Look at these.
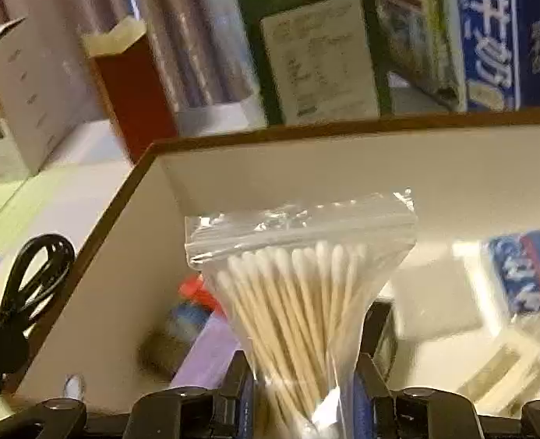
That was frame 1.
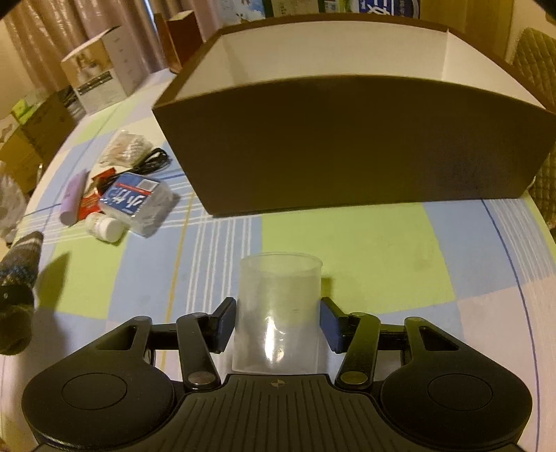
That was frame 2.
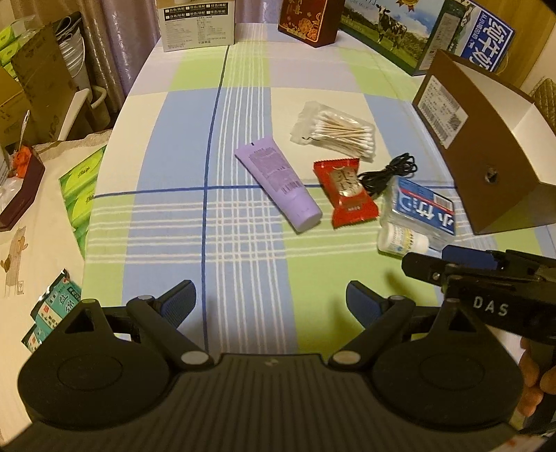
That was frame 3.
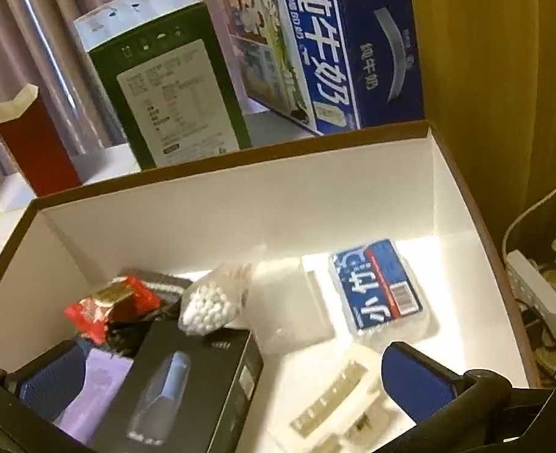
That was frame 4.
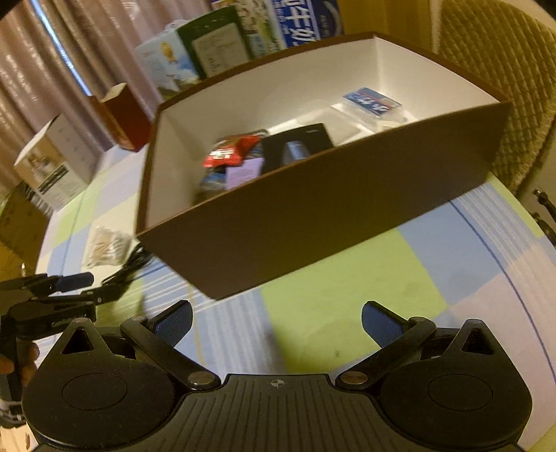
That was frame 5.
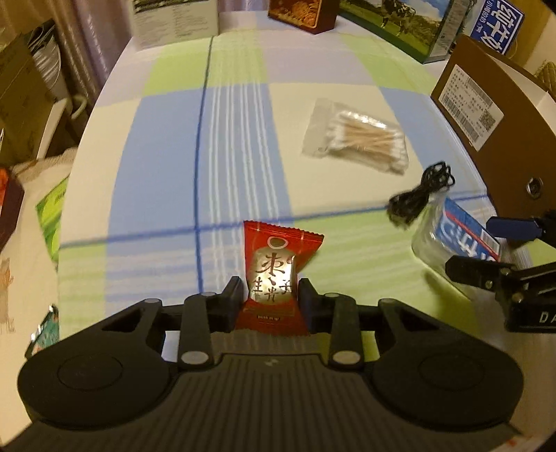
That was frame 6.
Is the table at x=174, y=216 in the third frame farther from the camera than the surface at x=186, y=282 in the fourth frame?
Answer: no
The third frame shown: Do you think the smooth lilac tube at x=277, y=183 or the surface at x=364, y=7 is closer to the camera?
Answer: the smooth lilac tube at x=277, y=183
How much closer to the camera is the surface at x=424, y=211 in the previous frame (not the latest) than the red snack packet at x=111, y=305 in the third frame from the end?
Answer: 0.109 metres
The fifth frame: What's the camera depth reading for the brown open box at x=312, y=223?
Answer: 0.199 metres
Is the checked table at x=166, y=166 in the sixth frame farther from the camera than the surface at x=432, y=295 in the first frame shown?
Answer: no
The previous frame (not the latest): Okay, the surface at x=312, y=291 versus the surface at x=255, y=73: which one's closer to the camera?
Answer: the surface at x=312, y=291
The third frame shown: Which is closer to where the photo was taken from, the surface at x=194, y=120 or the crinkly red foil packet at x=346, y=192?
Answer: the crinkly red foil packet at x=346, y=192
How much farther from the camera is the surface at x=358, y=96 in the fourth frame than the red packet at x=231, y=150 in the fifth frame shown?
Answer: 0.125 metres
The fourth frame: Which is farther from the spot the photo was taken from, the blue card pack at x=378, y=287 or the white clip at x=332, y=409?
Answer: the blue card pack
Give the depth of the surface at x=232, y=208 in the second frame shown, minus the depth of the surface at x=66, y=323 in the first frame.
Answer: -0.111 metres
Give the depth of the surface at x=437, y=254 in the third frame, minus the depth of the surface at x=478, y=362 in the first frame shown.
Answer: -0.119 metres
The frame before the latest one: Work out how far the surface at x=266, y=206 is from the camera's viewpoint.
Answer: 0.170 metres
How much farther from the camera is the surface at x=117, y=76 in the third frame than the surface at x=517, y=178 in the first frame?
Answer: 0.726 metres
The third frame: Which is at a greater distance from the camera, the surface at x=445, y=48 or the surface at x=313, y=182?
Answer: the surface at x=445, y=48
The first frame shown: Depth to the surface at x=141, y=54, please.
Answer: 0.625 metres
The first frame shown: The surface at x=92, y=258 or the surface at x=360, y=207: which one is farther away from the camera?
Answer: the surface at x=92, y=258
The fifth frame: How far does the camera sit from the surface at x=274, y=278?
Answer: 0.252 metres
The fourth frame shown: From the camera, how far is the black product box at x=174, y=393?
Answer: 0.277 metres
